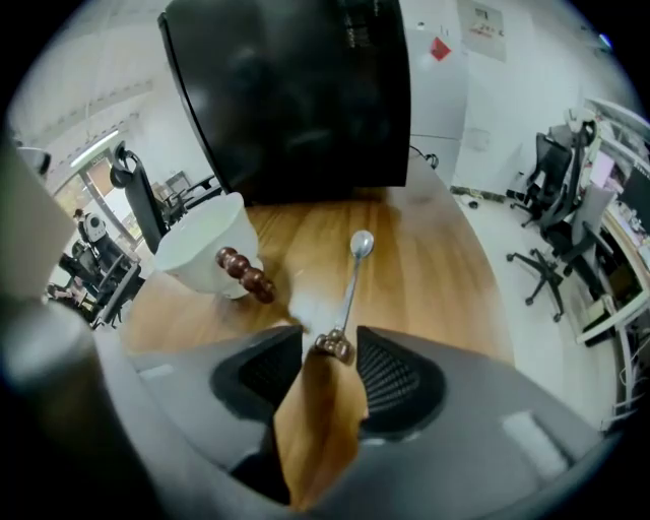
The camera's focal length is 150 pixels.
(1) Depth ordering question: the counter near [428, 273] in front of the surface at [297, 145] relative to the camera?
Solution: Yes
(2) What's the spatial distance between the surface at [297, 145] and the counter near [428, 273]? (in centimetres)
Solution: 24.0 centimetres
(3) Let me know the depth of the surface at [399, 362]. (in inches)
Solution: 2.4 inches
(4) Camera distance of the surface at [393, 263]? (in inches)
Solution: 6.0 inches
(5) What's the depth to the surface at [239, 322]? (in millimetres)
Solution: 136 millimetres
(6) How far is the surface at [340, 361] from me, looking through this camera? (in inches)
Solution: 4.0 inches
